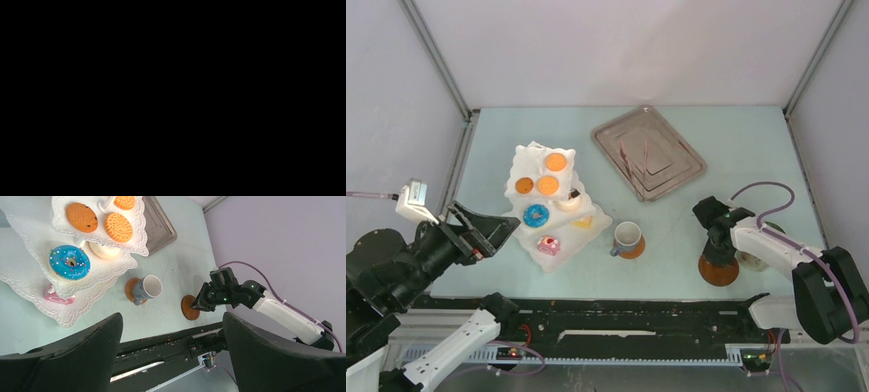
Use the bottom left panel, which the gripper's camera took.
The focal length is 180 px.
The distance from the gripper fingertips to the three-tier stand seen at x=25, y=283 is what? Reply in plain English.

Something like 39.7 cm.

